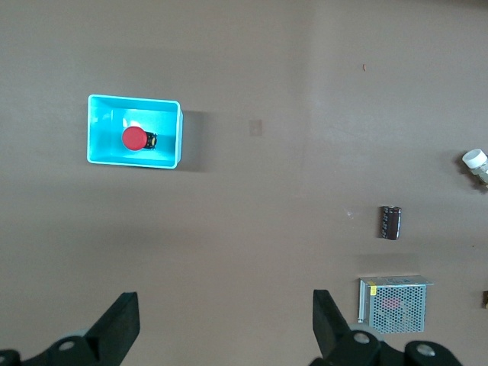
Straight-line distance, gripper fingertips to the red cap (cm)?
Answer:
approximately 37.4 centimeters
